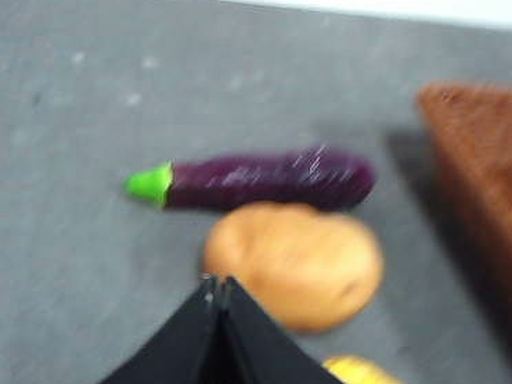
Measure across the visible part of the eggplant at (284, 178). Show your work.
Actual size ≈ 16.4 cm
Edges: (129, 178), (372, 178)
Size in pixels = 372 - 129 = 243 px
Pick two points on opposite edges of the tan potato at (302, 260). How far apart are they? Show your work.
Actual size ≈ 8.3 cm
Edges: (231, 212), (365, 303)
Size in pixels = sqrt((365 - 231)^2 + (303 - 212)^2) = 162 px
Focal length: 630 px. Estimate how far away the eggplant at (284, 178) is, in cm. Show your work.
Distance = focal length * actual size / size in pixels = 630 * 16.4 / 243 = 42.5 cm
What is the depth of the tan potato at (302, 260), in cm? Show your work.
Distance = focal length * actual size / size in pixels = 630 * 8.3 / 162 = 32.3 cm
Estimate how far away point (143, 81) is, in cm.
55.3
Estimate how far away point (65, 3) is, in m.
0.66
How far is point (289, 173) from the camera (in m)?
0.41
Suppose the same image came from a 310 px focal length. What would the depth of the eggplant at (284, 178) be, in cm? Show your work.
Distance = focal length * actual size / size in pixels = 310 * 16.4 / 243 = 20.9 cm
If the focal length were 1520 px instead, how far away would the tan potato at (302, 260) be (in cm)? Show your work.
Distance = focal length * actual size / size in pixels = 1520 * 8.3 / 162 = 77.9 cm
